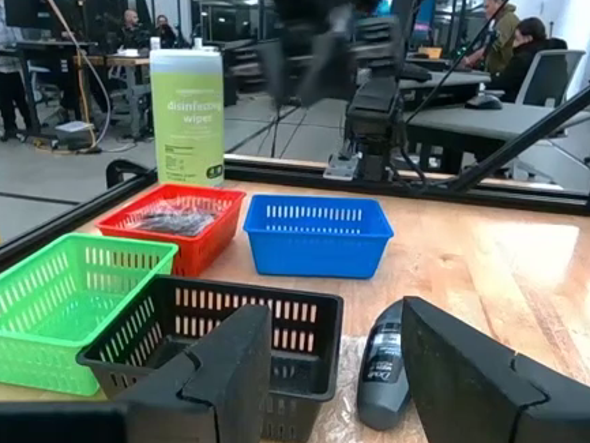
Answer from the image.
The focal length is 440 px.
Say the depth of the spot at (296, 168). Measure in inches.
It's 32.8 inches away.

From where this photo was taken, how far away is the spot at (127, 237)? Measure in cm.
Its depth is about 43.7 centimeters.

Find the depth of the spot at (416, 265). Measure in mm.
Depth: 521 millimeters.

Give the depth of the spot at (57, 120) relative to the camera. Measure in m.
Close to 4.250 meters.

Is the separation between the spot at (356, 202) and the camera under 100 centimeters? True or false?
true

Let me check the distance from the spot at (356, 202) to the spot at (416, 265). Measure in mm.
About 107 millimeters, straight-line.

